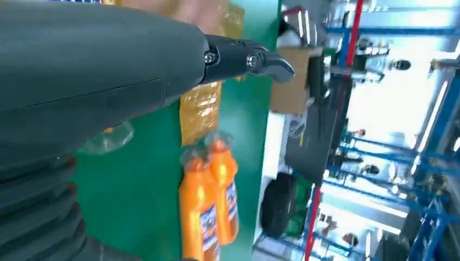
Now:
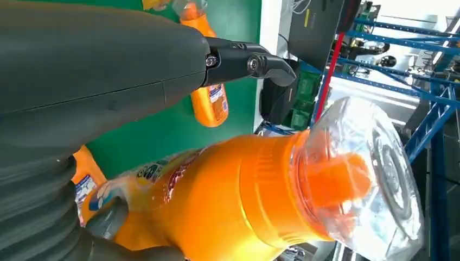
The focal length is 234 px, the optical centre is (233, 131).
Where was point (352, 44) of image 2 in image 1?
[336, 153]
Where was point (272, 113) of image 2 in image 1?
[272, 225]
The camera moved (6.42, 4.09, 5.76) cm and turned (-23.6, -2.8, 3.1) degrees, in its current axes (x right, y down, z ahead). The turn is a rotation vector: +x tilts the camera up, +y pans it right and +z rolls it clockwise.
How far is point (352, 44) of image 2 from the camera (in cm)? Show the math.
Match in image 1: (336, 153)
Lens distortion: small
Corrected for the turn = (336, 153) rotated by (23.6, 2.8, -3.1) degrees = (355, 47)
Shift in x = 355 - 352 = 3 px, too small to triangulate
Depth by eye ≈ 400.9 cm
